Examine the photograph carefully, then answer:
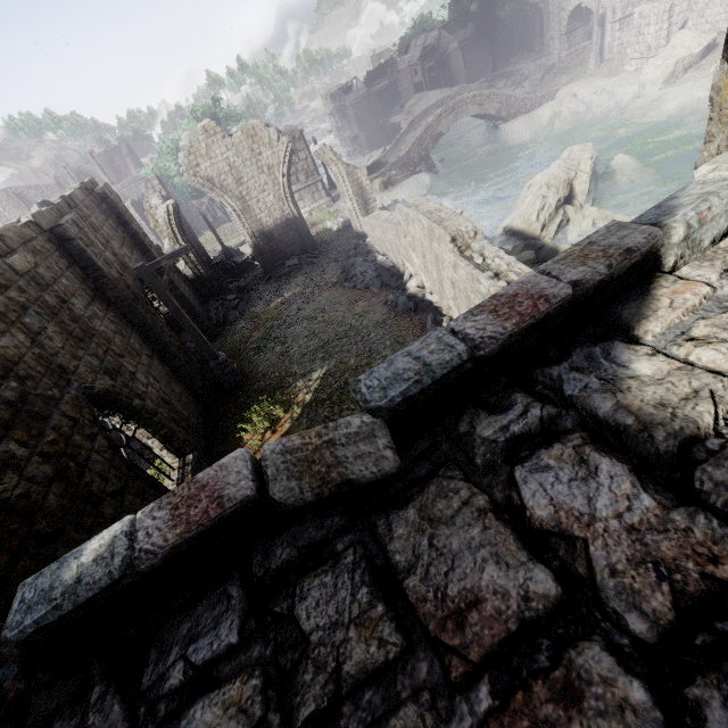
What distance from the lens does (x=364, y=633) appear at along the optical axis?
3.99ft

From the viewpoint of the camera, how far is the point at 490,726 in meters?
0.96

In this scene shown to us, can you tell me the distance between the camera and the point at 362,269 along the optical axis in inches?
631

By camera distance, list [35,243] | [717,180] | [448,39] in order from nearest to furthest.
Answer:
1. [717,180]
2. [35,243]
3. [448,39]

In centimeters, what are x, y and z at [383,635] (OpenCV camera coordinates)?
(7, 89, 119)

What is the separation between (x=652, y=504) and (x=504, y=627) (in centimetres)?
63

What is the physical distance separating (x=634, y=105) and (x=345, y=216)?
71.6 feet

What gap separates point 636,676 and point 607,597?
0.58 ft

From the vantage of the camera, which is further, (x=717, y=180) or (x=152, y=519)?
(x=717, y=180)

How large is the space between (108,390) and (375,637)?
8301mm

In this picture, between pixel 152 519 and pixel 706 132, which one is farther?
pixel 706 132

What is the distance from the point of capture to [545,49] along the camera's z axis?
45719 mm

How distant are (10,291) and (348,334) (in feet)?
27.3

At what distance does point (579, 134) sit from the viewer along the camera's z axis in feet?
90.7

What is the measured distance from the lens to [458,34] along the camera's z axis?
181ft

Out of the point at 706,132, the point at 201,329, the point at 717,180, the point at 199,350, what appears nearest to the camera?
the point at 717,180

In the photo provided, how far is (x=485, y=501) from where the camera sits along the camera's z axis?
1390mm

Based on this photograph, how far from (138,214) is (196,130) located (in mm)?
23961

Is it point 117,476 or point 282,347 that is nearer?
point 117,476

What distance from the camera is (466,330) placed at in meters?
1.73

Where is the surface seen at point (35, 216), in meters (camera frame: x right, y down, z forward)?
(-7.45, -3.34, 8.27)

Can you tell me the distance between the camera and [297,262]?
20438 millimetres

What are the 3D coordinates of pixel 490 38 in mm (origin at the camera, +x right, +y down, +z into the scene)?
(17313, -44486, 49688)
